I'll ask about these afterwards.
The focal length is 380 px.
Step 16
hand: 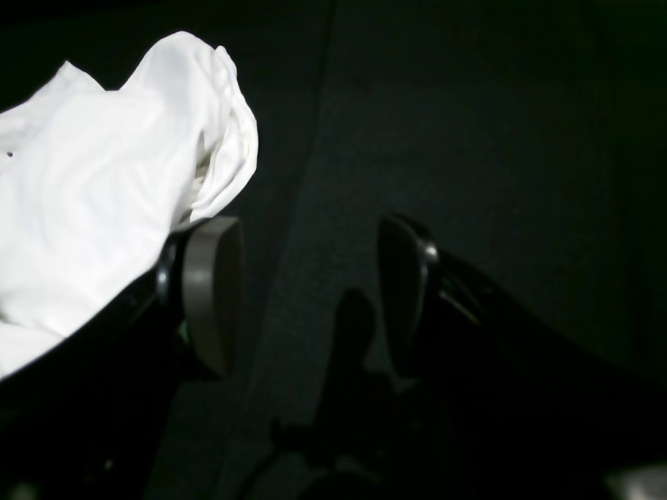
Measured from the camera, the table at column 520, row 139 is twenty-eight centimetres away.
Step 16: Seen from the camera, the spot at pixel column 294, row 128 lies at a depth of thirty-two centimetres.
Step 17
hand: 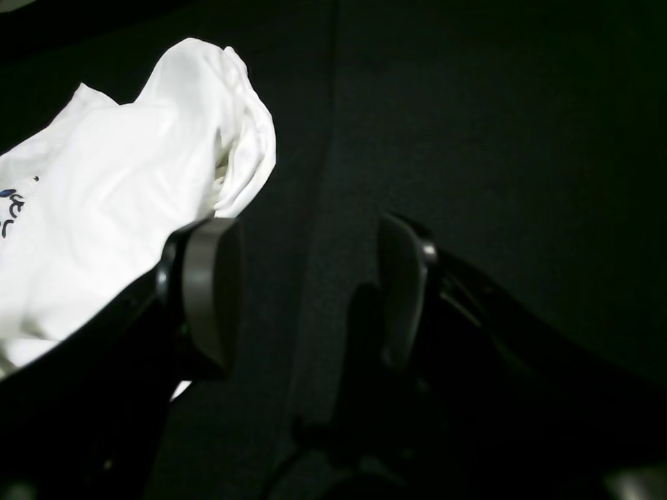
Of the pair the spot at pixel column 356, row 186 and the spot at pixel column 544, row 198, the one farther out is the spot at pixel column 356, row 186.
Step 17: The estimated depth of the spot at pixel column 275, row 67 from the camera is thirty-four centimetres.
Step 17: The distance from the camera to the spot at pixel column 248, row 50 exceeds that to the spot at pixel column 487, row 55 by eight centimetres.
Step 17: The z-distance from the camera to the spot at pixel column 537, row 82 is twenty-seven centimetres.
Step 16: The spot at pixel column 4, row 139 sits thirty-seven centimetres from the camera.
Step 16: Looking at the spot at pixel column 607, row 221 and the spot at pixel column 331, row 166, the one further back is the spot at pixel column 331, row 166.
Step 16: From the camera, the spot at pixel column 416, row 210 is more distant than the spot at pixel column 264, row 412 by four centimetres.
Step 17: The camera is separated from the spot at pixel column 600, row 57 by twenty-six centimetres.
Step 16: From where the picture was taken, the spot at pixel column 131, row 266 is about twenty-nine centimetres away.
